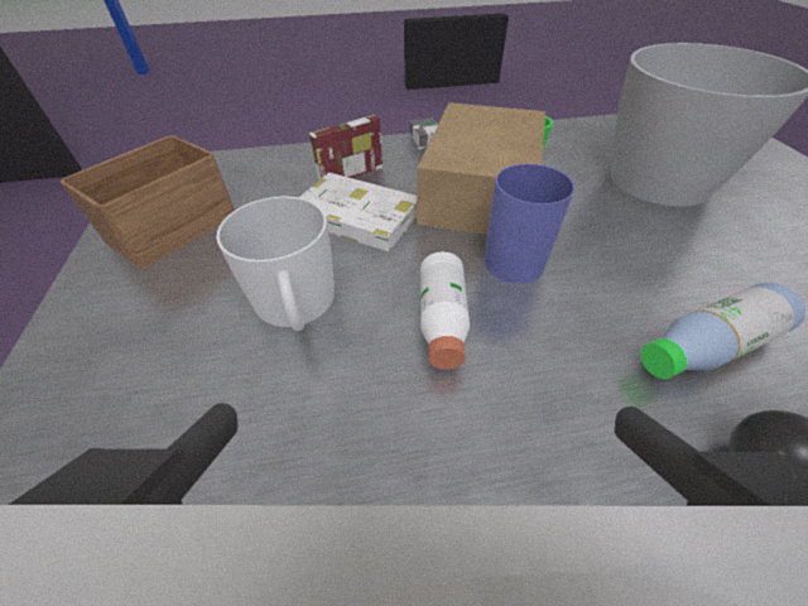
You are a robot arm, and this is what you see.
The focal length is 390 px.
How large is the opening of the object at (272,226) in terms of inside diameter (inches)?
3.5 inches.

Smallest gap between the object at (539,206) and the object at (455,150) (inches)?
0.3 inches.

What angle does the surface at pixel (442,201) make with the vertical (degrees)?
0 degrees.

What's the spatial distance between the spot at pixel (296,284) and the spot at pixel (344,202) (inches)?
7.1 inches.

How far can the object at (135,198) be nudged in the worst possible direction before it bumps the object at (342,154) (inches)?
4.7 inches.

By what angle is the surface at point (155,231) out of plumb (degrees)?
0 degrees.

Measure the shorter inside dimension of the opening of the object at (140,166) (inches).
3.2 inches.

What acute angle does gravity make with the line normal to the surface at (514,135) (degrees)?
0 degrees.

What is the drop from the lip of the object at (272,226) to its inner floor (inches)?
3.4 inches.

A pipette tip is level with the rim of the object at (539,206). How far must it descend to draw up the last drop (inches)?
3.8 inches.

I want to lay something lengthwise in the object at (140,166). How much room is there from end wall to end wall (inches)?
4.9 inches.

